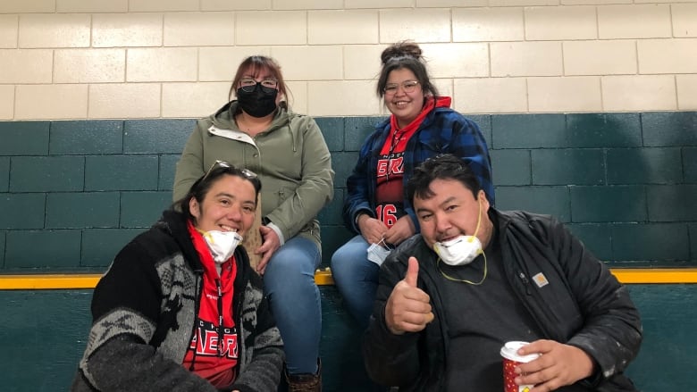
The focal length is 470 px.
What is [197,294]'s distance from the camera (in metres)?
1.26

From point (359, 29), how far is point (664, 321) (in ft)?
7.17

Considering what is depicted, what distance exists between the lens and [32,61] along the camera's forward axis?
289 cm

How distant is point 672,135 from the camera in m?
2.76

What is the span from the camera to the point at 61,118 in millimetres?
2844

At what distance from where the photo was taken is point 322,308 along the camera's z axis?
193 centimetres

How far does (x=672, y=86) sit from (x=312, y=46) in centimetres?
217

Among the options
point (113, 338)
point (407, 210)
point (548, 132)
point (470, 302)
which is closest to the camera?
point (113, 338)

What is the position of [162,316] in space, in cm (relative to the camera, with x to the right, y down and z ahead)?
(-47, 31, 120)

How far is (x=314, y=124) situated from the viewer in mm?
2139

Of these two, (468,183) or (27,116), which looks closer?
(468,183)

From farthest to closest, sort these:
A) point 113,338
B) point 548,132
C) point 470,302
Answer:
point 548,132, point 470,302, point 113,338

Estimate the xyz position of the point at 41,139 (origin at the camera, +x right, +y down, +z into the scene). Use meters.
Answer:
(-1.84, -0.34, 2.82)

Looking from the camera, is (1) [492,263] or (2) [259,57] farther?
(2) [259,57]

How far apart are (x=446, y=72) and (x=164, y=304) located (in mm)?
2229

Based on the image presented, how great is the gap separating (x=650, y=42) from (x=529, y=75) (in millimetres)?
752

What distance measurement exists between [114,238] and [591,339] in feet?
8.35

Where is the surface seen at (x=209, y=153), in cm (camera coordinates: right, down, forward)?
(-59, -18, 199)

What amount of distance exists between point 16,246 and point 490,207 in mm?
2729

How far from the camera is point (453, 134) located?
1897 millimetres

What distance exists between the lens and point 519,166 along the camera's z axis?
2.78 metres

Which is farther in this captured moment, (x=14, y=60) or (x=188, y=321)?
(x=14, y=60)

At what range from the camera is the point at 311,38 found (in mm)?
2891
